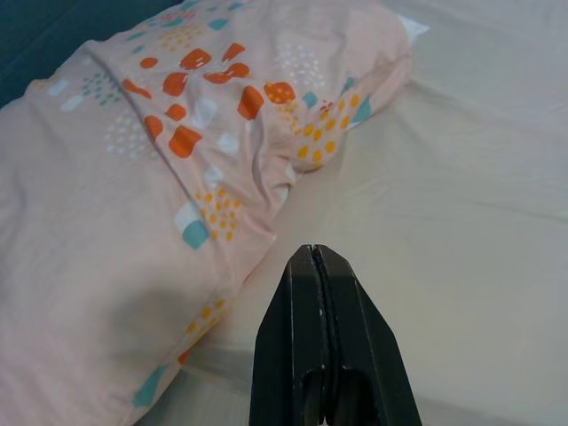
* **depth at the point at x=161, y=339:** 28.3 cm.
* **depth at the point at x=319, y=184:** 40.7 cm.
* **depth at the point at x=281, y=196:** 36.3 cm.
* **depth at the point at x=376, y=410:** 6.2 cm.
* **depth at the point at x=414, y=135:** 43.3 cm.
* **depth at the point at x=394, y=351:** 7.2 cm.
